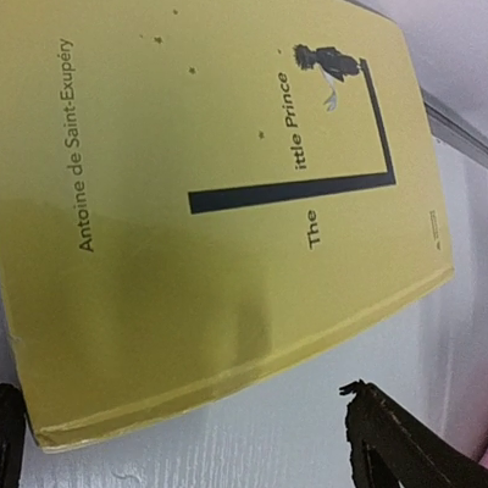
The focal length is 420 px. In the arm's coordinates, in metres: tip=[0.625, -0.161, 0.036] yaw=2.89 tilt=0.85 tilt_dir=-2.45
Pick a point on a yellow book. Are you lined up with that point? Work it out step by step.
Yellow book: pixel (214, 179)
Where the gripper would land if lowered vertically: (168, 397)
Gap right in the image ≈ 0.015 m
Gap up in the image ≈ 0.062 m
Image right, in the arm's axes = (cos(yaw), sin(yaw)) = (cos(2.89), sin(2.89)) = (-0.969, 0.249)
Image up, in the arm's axes = (-sin(yaw), cos(yaw)) = (-0.249, -0.969)
Move = gap right × image right + gap up × image up = 0.015 × (-0.969, 0.249) + 0.062 × (-0.249, -0.969) = (-0.030, -0.056) m
Goal = tip + move = (0.625, -0.161) + (-0.030, -0.056) = (0.595, -0.217) m
Length of the move = √((-0.030)² + (-0.056)²) = 0.064 m
Lined up (within 0.02 m)? 0.064 ≥ 0.02, so no
